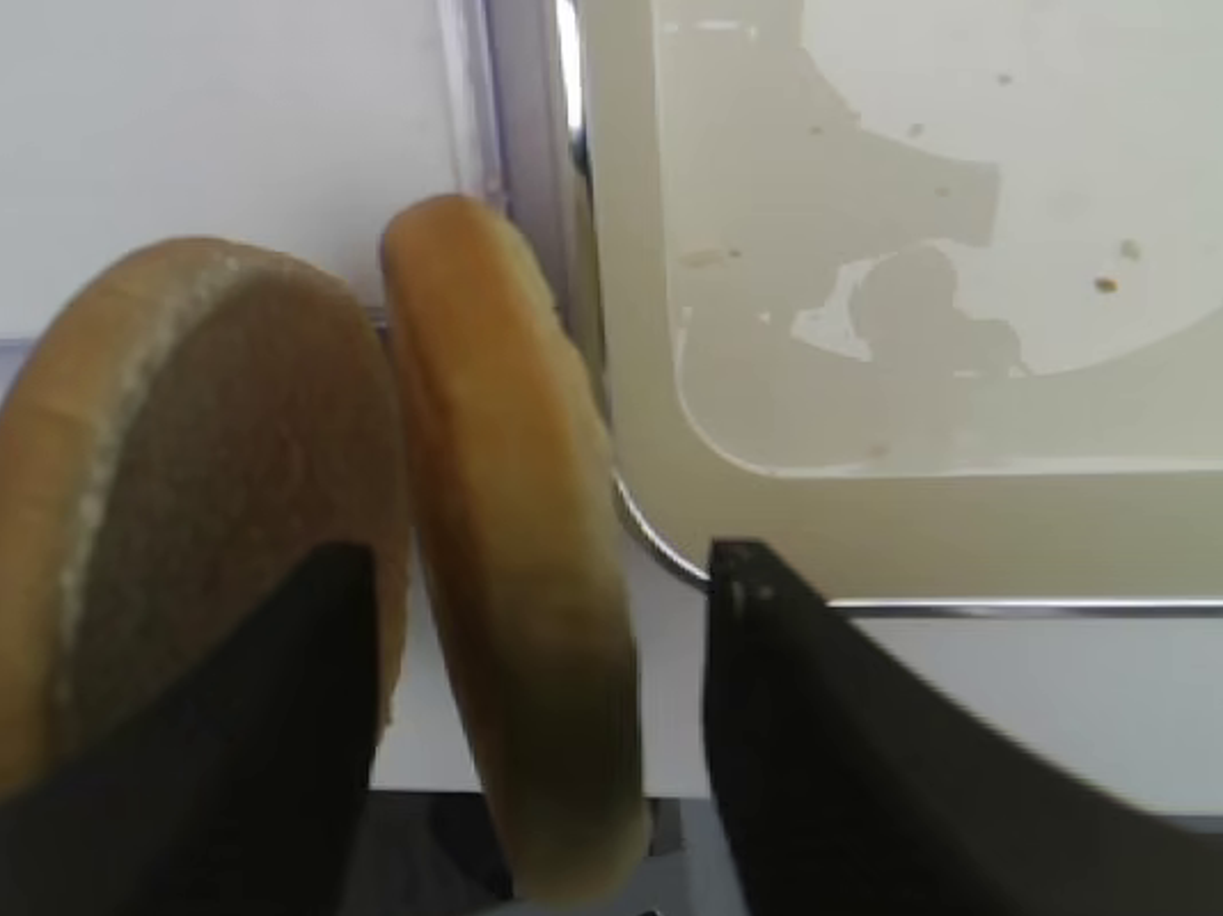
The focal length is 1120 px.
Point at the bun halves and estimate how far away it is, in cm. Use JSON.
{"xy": [509, 555], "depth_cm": 10.7}
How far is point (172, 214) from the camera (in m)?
0.188
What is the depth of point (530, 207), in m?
0.179
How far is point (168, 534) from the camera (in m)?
0.124
